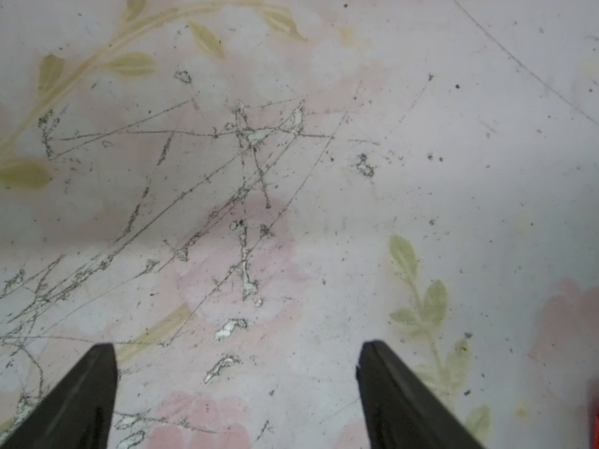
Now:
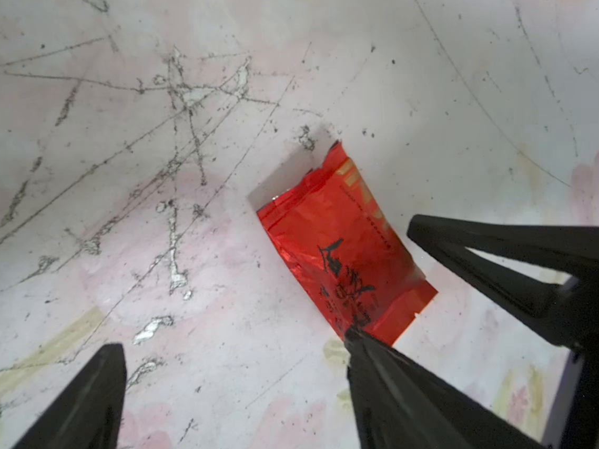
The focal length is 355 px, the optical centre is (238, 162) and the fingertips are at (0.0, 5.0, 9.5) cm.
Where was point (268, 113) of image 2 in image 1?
[324, 145]
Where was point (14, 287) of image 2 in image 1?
[130, 281]
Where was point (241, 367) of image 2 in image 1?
[313, 380]
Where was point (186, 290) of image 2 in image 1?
[257, 298]
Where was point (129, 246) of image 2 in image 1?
[209, 256]
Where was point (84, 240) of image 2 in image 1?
[177, 249]
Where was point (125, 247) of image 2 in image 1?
[207, 257]
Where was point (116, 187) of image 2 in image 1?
[199, 209]
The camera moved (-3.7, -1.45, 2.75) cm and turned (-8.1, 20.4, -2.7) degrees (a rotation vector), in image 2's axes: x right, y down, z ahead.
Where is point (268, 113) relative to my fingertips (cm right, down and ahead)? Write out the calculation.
Same point in image 1: (324, 145)
Lens distortion: small
Without the rotation = (324, 145) rotated by (8.1, -20.4, 2.7) degrees = (198, 96)
Shift in x = 198 − 268 = -70 px
Pixels from centre = 198 − 238 = -40 px
Depth = (focal length × move right − pixels from centre × move ahead) / shift = (355 × (-3.7) − (-40) × 2.75) / (-70) = (-1313.5 − (-110)) / (-70) = -1203.5 / (-70) = 17.2 cm
Right of the camera ≈ 1.5 cm
Down from the camera ≈ -2.2 cm
From the fingertips = (right, down, depth) − fingertips = (1.5, -2.2, 17.2) − (0.0, 5.0, 9.5) = (1.5, -7.2, 7.7) cm
Between the fingers? no
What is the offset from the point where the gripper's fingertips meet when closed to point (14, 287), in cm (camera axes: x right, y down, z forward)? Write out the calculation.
Same point in image 1: (130, 281)
Lens distortion: small
Without the rotation = (130, 281) rotated by (8.1, -20.4, 2.7) degrees = (-30, 235)
Shift in y = 235 − 287 = -52 px
Pixels from centre = 235 − 162 = 73 px
Depth = (focal length × move down − pixels from centre × move ahead) / shift = (355 × (-1.45) − 73 × 2.75) / (-52) = (-514.75 − 200.75) / (-52) = -715.5 / (-52) = 13.8 cm
Right of the camera ≈ -8.7 cm
Down from the camera ≈ 4.6 cm
From the fingertips = (right, down, depth) − fingertips = (-8.7, 4.6, 13.8) − (0.0, 5.0, 9.5) = (-8.7, -0.4, 4.3) cm
Between the fingers? no
